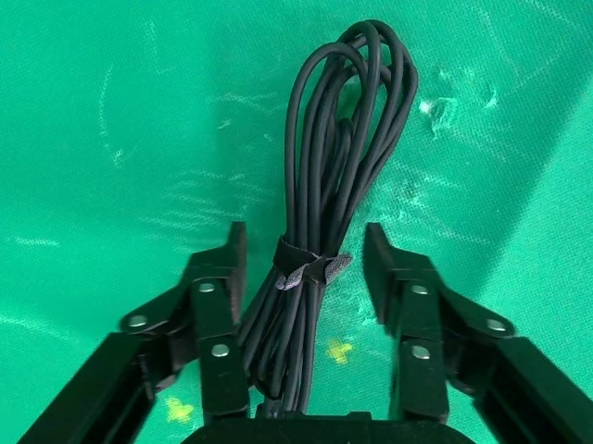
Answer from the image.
Input: Point <556, 285> — depth? No need to be exact.
Output: around 18 centimeters
Input: Is distance camera to point <473, 271> smaller than 10 centimeters? Yes or no?
Output: no
Input: What's the depth to point <473, 179>? No need to be exact.
Output: around 17 centimeters
Input: Camera-to-point <107, 85> range? No need to be exact.
Output: around 16 centimeters
Input: How far is point <107, 85> to point <473, 271>? No need to be exact.
Output: around 17 centimeters
